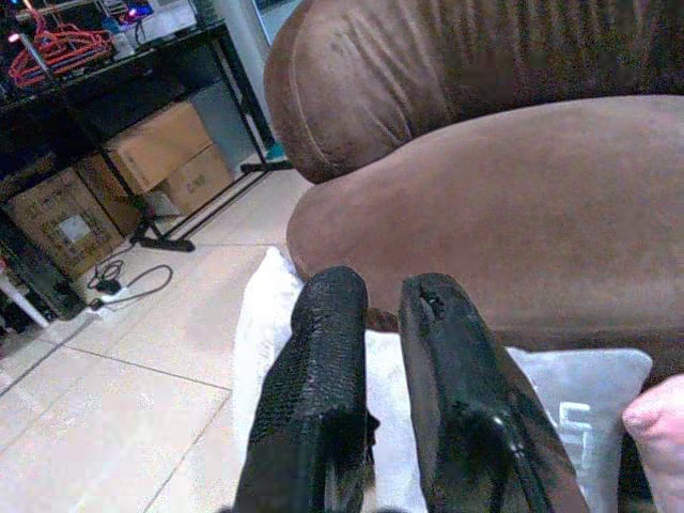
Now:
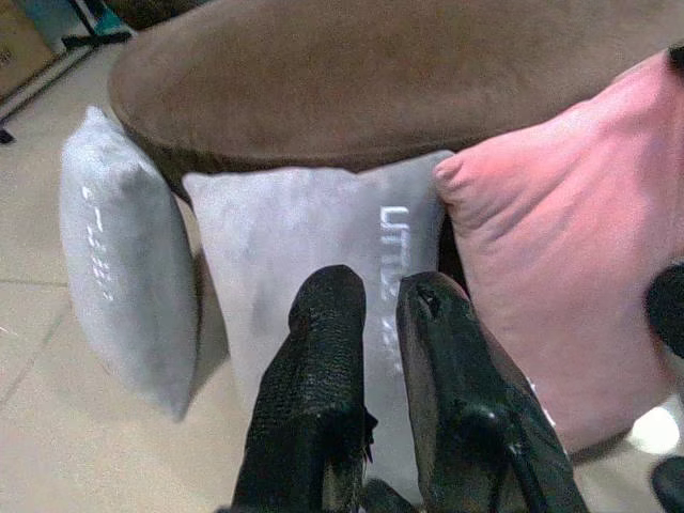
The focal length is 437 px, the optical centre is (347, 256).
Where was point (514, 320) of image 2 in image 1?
out of view
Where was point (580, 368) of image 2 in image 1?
out of view
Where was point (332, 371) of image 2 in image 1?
on the gripper
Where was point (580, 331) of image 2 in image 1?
out of view
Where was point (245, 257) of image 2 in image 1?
[409, 425]
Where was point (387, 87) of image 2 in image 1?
[560, 269]
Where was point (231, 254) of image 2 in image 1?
[394, 419]
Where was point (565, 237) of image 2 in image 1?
out of view
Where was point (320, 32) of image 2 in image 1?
[487, 207]
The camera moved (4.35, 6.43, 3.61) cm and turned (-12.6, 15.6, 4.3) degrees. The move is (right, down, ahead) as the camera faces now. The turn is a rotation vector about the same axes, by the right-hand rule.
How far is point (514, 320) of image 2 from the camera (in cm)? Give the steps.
Match in image 1: out of view, so can't triangulate
Depth by eye ≈ 40.1 cm
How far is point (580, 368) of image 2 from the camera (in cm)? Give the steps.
Match in image 1: out of view, so can't triangulate
Depth by eye ≈ 42.1 cm
